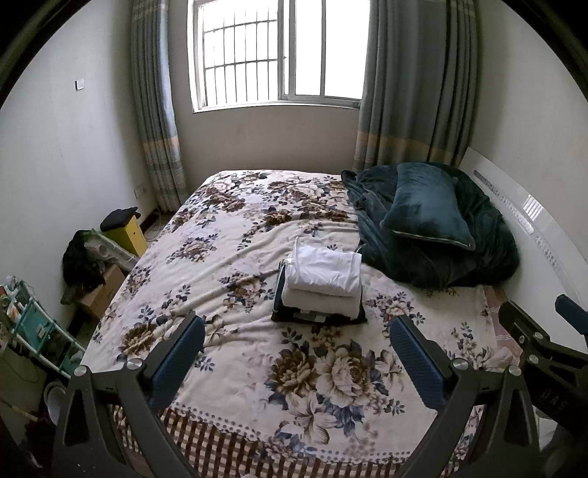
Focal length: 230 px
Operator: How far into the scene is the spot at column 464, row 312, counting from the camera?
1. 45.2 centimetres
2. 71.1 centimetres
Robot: 2.
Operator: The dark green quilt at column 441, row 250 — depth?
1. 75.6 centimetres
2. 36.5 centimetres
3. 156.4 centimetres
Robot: 1.
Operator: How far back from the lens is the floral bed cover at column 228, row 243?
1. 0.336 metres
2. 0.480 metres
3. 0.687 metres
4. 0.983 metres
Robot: 4.
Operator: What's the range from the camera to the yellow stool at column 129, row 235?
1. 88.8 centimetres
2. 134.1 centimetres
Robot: 2.
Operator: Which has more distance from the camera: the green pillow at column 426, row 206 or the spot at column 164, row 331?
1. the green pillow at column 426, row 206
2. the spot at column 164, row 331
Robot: 1.
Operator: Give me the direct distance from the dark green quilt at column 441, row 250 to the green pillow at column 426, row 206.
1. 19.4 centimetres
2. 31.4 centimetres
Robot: 1.
